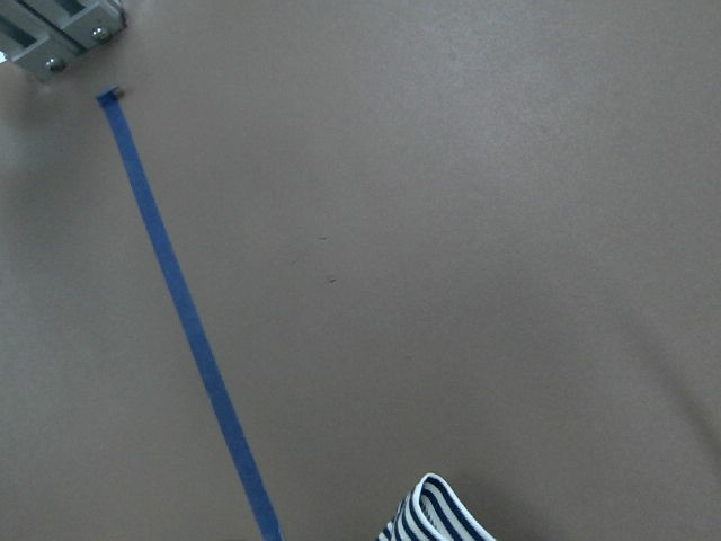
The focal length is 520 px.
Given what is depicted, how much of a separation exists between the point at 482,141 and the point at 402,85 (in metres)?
0.049

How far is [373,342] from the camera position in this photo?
9.27 inches

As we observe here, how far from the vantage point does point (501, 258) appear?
0.229 meters

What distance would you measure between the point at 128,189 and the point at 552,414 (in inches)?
9.36

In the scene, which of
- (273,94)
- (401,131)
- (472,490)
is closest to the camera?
(472,490)

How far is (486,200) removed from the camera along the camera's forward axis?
0.771 ft

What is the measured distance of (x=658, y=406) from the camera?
204 mm

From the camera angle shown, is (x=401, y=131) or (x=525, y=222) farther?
(x=401, y=131)

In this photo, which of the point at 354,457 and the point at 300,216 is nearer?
the point at 354,457

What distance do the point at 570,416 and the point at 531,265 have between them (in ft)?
0.210

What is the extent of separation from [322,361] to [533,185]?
0.123 m

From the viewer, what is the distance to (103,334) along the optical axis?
0.270 meters

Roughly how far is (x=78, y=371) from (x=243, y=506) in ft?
0.372

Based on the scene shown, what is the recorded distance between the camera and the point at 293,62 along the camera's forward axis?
27.1 centimetres

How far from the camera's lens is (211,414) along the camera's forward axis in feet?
0.813

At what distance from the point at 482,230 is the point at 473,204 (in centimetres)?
1.3

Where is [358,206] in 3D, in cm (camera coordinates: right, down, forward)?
(-0.2, -3.0, 24.9)

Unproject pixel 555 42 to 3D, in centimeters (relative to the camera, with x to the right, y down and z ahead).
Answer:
(8.9, -10.4, 24.0)

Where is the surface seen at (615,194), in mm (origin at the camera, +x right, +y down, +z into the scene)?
(108, -32, 222)

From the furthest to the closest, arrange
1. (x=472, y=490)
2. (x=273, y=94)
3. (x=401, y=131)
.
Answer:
(x=273, y=94), (x=401, y=131), (x=472, y=490)

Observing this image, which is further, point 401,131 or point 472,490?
point 401,131

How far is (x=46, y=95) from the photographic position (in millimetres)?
306

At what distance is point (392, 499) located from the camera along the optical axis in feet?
0.723
